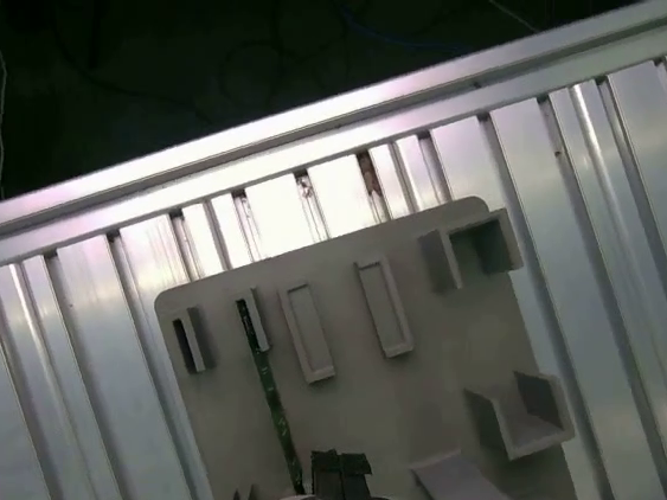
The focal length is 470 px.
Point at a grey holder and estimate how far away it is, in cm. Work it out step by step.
Pixel: (518, 427)
Edges: (477, 428), (565, 398)
Size in pixels = sqrt((565 - 477)^2 + (428 - 398)^2) = 93 px
Real size ≈ 5.1 cm
Distance from the camera = focal length * real size / size in pixels = 470 * 5.1 / 93 = 25.8 cm
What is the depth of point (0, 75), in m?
1.09
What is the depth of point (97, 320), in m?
0.28
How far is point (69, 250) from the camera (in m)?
0.28
